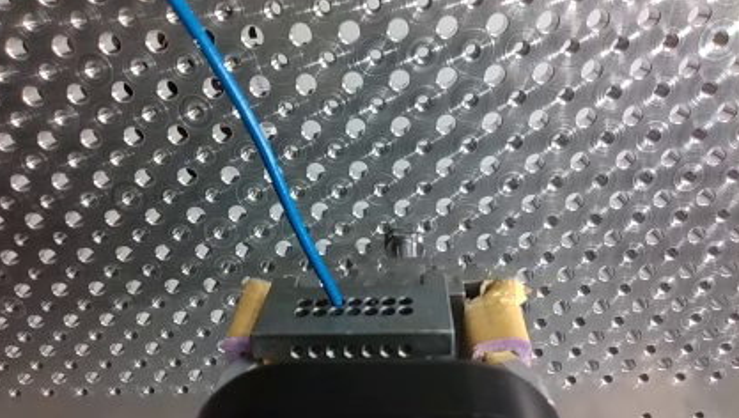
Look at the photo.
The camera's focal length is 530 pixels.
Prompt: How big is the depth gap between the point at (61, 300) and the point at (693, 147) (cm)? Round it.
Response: Something like 4 centimetres.

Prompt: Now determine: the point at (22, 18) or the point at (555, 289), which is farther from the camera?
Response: The point at (555, 289) is more distant.

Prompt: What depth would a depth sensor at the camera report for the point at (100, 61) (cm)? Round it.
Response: Depth: 22 centimetres.

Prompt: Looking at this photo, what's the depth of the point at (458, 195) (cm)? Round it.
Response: Maybe 24 centimetres.

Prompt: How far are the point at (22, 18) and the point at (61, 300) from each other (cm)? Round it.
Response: Just about 14 centimetres.

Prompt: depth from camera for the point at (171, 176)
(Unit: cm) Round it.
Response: Estimated at 24 centimetres.

